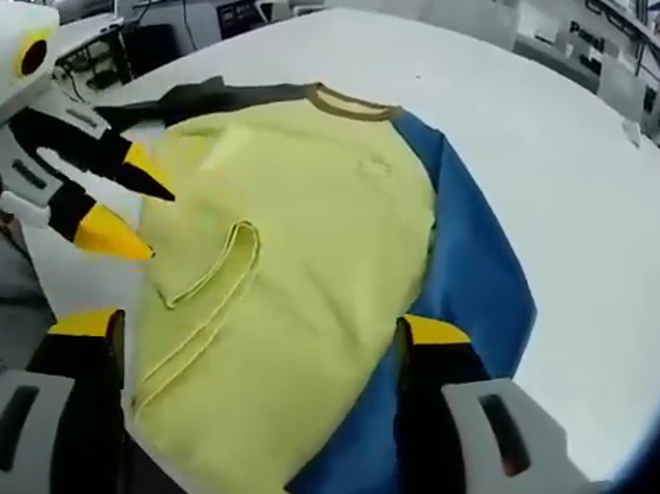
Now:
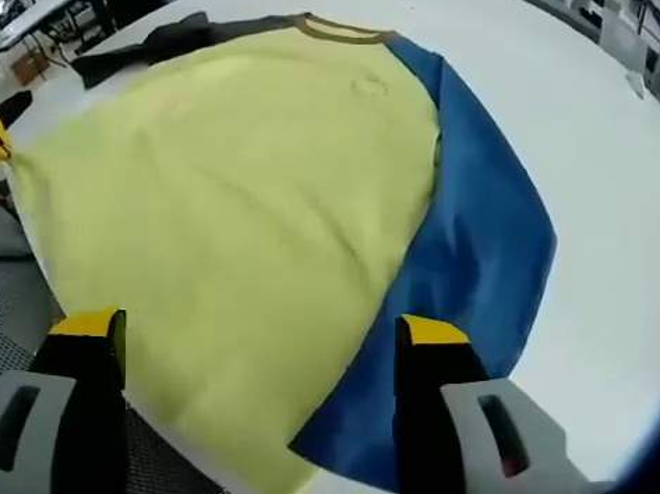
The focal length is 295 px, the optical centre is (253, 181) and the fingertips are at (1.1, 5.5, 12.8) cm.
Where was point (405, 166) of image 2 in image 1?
[400, 251]
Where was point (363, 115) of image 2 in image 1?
[366, 197]
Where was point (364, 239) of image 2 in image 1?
[359, 320]
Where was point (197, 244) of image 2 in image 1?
[206, 313]
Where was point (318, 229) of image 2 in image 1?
[319, 307]
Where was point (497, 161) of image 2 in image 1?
[486, 240]
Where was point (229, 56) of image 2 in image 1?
[244, 126]
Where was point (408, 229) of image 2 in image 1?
[398, 312]
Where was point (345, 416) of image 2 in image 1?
[336, 466]
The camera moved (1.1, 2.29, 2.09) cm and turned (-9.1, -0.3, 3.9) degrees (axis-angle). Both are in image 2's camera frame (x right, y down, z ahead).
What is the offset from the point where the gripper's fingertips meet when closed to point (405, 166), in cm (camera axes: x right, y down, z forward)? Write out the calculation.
Match in image 1: (400, 251)
Lens distortion: too large to triangulate
Depth by eye ≈ 18.4 cm
Right of the camera ≈ 10.5 cm
Down from the camera ≈ -1.1 cm
From the fingertips = (right, down, depth) - fingertips = (10.5, -1.1, 18.4) - (1.1, 5.5, 12.8) = (9.4, -6.6, 5.6) cm
If I closed now, would that point be between the fingertips? no
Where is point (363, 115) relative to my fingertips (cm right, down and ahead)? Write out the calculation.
Match in image 1: (366, 197)
Lens distortion: too large to triangulate
Depth by eye ≈ 22.5 cm
Right of the camera ≈ 9.0 cm
Down from the camera ≈ -5.5 cm
From the fingertips = (right, down, depth) - fingertips = (9.0, -5.5, 22.5) - (1.1, 5.5, 12.8) = (7.9, -11.0, 9.7) cm
If I closed now, would that point be between the fingertips? no
